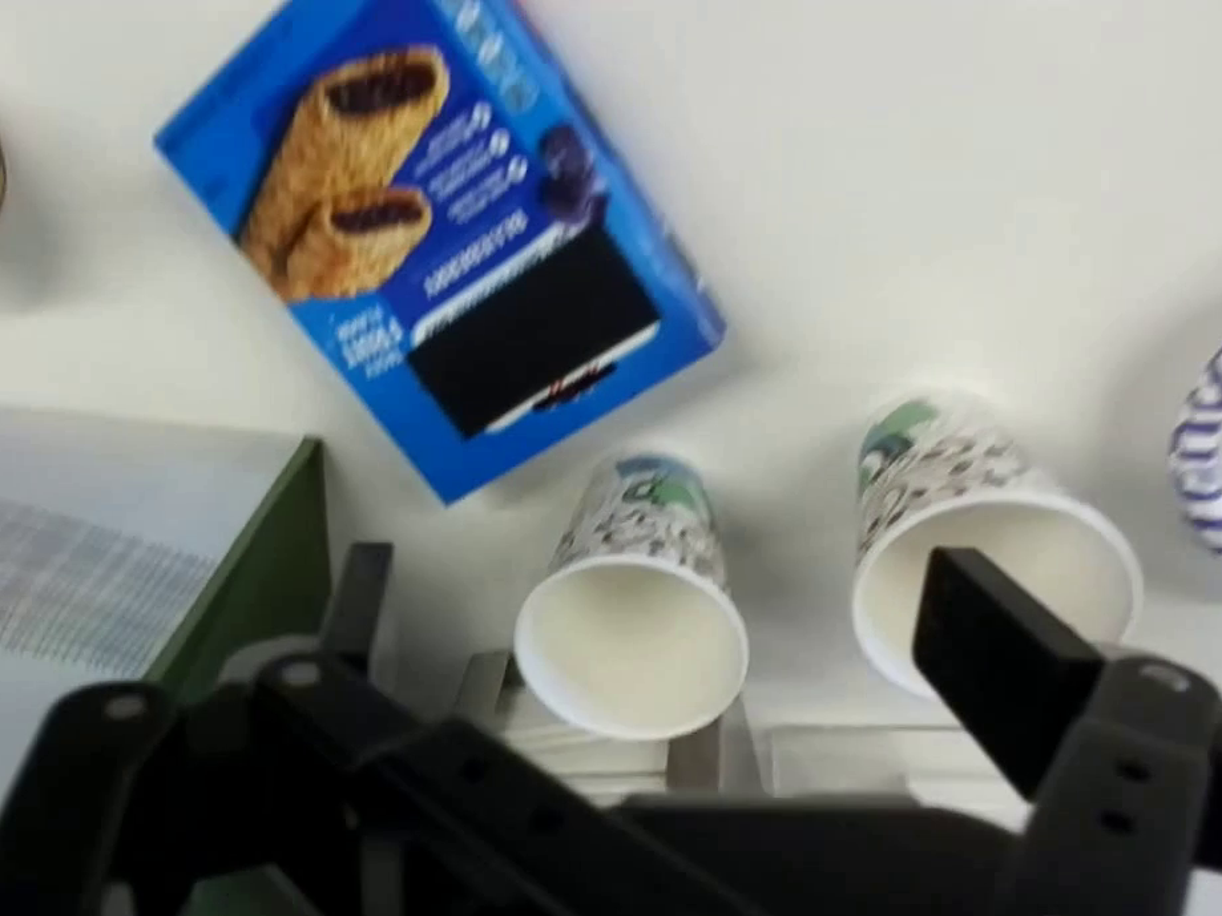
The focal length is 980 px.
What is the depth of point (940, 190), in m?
0.373
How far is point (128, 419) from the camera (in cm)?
50.8
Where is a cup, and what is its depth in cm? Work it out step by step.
Location: (630, 629)
Opposite edges: (587, 489), (656, 737)
Apparent size = √((656 − 587)² + (737 − 489)²) = 257 px
True size ≈ 10.9 cm
Depth = focal length × true size ÷ apparent size = 980 × 10.9 ÷ 257 = 41.6 cm
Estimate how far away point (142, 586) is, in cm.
40.2
